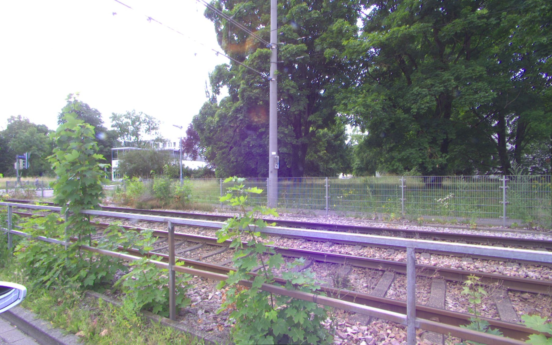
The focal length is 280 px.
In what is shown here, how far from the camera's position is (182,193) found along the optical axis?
12.9 meters

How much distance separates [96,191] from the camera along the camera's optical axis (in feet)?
11.7

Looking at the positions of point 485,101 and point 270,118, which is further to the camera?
point 270,118

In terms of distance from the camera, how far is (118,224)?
30.3 feet

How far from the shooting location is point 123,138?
248 ft

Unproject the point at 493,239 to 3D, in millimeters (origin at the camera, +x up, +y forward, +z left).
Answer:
(-1287, 6153, -4729)

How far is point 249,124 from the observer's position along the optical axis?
50.7ft

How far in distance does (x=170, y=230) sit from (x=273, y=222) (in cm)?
311

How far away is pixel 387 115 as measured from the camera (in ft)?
39.8

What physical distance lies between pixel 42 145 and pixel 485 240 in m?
94.5

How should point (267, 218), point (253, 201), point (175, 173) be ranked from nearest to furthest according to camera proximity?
point (267, 218), point (253, 201), point (175, 173)

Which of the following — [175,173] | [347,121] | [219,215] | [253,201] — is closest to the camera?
[219,215]

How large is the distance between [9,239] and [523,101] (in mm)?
18027

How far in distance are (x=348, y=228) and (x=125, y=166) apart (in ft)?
79.5

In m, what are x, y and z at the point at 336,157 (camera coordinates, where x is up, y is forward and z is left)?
(3.32, 46.99, -10.07)

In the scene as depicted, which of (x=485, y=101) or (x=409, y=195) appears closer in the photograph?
(x=485, y=101)

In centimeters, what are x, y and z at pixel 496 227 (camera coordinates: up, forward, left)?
(-131, 769, -600)

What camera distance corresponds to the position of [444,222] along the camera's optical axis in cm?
842

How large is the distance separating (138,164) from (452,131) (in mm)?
23464

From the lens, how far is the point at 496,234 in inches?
287

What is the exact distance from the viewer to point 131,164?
983 inches

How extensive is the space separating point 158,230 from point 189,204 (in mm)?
4936

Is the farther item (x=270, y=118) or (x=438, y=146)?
(x=438, y=146)
